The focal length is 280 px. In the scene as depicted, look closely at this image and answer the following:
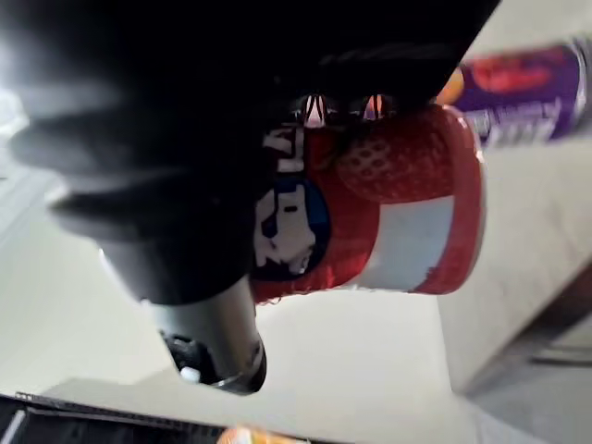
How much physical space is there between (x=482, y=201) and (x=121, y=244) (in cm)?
9.6

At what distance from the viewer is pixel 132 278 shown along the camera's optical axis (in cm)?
6.7

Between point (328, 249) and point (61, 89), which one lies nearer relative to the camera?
point (61, 89)

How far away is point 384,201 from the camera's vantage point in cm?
8.4

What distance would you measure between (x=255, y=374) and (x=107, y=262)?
0.187 feet

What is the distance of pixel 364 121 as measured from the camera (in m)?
0.087

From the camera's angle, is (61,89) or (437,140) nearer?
(61,89)

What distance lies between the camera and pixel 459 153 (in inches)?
3.15

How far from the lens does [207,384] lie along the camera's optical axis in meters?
0.088

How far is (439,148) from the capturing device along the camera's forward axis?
0.081 meters

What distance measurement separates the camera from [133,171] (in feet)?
0.165

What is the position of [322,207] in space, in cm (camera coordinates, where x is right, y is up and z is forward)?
(1.0, 0.8, 8.5)

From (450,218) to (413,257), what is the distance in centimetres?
1.5

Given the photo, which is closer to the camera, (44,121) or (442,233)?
(44,121)

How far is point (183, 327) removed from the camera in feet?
0.246

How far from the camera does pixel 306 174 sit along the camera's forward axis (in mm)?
84

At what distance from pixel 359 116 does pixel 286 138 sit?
0.029 m

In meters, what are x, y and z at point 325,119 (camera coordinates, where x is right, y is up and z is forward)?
(0.012, 0.038, 0.093)

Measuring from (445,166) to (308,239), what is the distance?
0.045 metres

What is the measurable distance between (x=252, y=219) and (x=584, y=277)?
0.879 feet

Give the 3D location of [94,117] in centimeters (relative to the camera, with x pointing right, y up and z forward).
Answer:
(-3.1, 1.9, 4.4)
